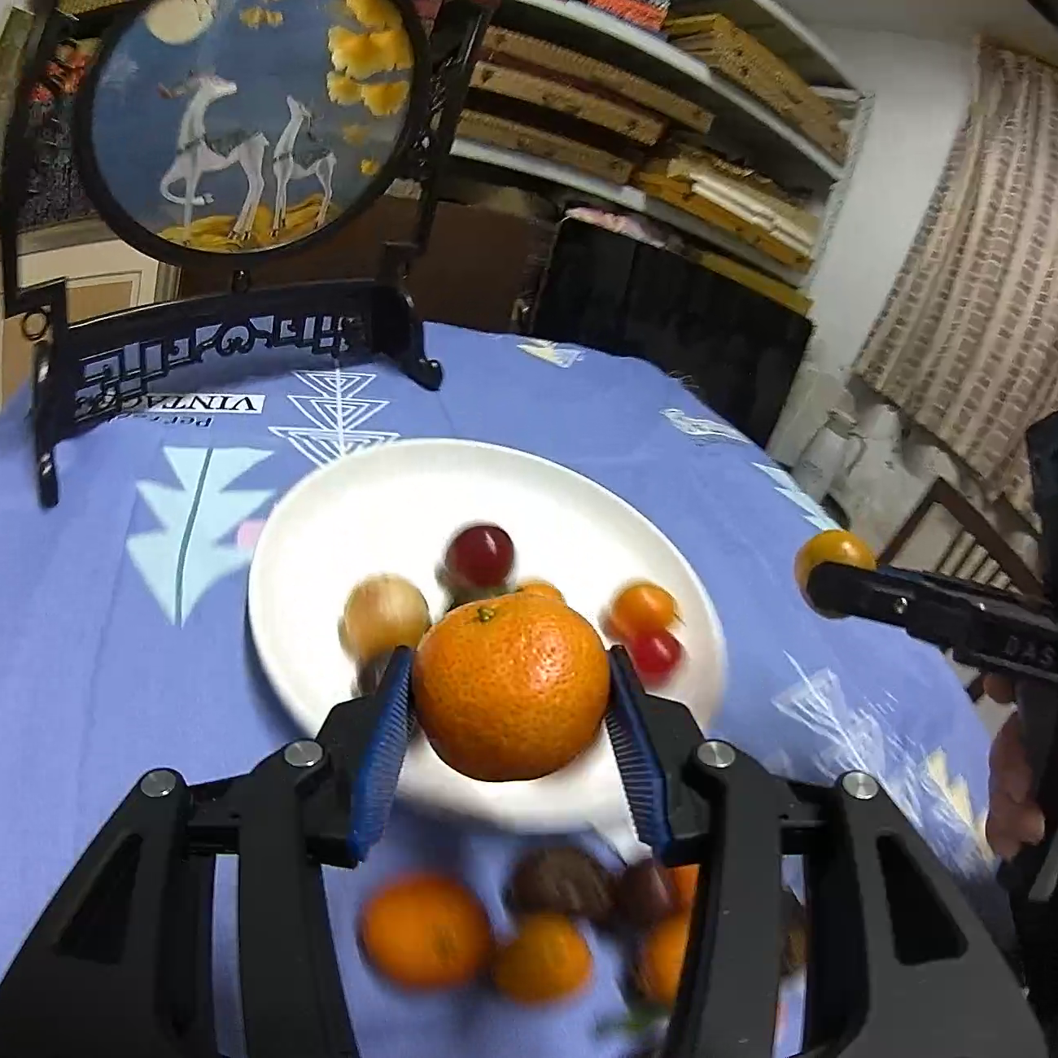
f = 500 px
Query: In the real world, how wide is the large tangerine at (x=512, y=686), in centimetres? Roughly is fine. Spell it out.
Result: four centimetres
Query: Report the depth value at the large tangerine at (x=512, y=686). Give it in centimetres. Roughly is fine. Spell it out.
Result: ten centimetres
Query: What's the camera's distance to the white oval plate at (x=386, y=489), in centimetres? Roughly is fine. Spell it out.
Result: thirty-one centimetres
